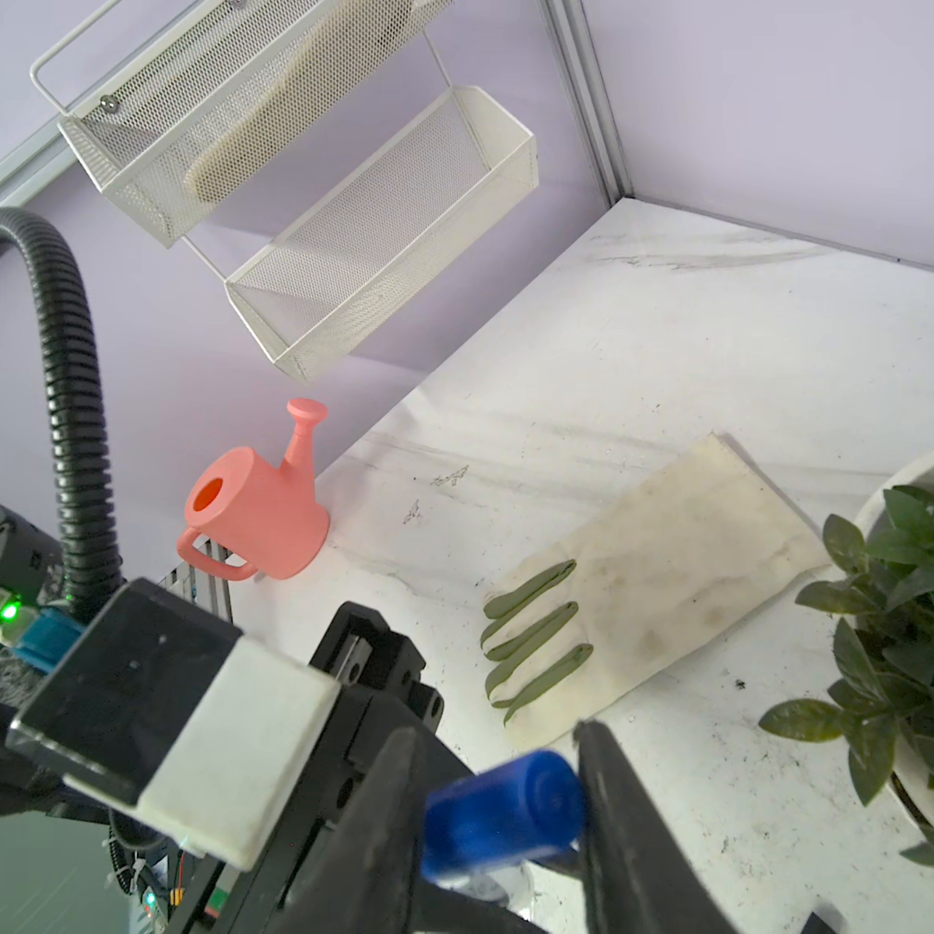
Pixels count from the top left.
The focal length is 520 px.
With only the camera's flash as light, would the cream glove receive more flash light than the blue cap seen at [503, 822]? no
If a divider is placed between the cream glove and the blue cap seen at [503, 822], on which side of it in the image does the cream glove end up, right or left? right
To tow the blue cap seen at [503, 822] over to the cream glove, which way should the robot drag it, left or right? right
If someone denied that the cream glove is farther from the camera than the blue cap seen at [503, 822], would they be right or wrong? wrong
